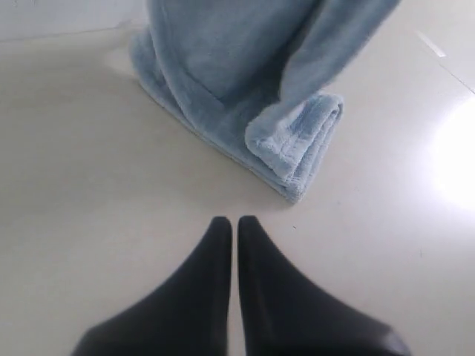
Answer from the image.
1. gripper axis vs the towel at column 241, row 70: inside 10 mm?
No.
2. How far to go forward till I'm level with the towel?
In the gripper's forward direction, the gap from the tips to the towel measures 310 mm.
